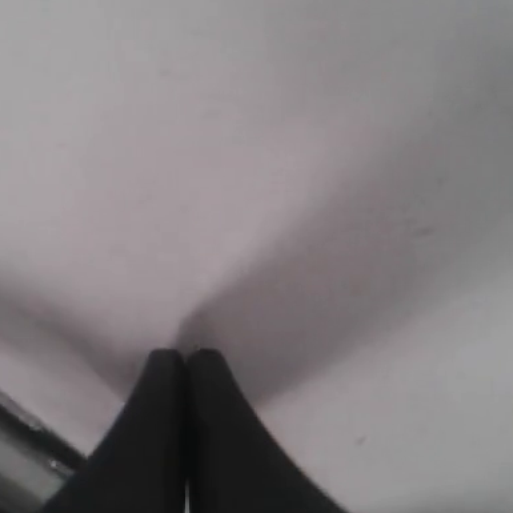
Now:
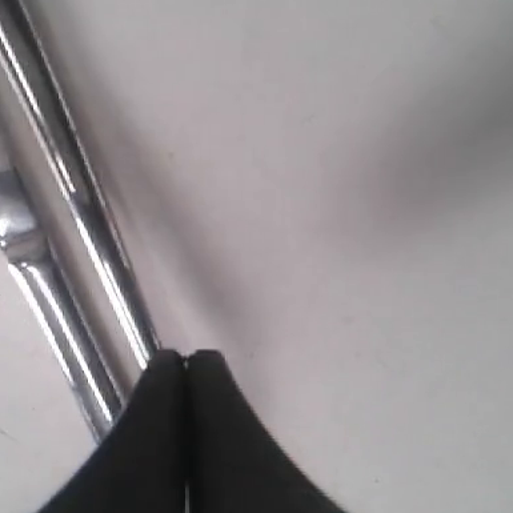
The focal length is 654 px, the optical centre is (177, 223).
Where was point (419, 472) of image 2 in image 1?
out of view
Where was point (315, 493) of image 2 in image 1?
on the gripper
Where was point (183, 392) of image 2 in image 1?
on the gripper
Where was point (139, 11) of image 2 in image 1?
out of view
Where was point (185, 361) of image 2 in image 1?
on the gripper
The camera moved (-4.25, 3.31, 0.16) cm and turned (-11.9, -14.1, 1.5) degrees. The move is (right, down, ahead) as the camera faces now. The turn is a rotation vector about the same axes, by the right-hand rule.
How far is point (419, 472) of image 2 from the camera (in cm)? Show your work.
Same point in image 1: out of view, so can't triangulate
Estimated depth ≈ 15.7 cm
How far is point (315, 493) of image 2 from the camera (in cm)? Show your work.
Same point in image 1: it moves with the camera, so can't triangulate
Estimated depth ≈ 7.4 cm
